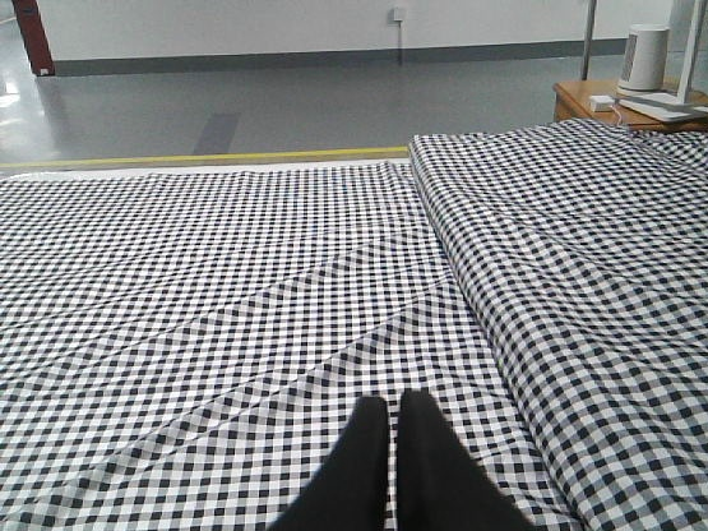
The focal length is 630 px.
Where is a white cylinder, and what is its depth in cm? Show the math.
Location: (647, 45)
Edge pixels: (626, 56), (665, 61)
Apparent size = sqrt((665 - 626)^2 + (61 - 56)^2) = 39 px
Physical size: about 11.5 cm
Distance from the camera = focal length * physical size / apparent size = 630 * 11.5 / 39 = 185.8 cm
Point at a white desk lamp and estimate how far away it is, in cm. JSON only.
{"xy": [667, 107], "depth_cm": 177.1}
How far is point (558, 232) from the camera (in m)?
0.994
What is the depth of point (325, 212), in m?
1.267
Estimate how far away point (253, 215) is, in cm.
127.0
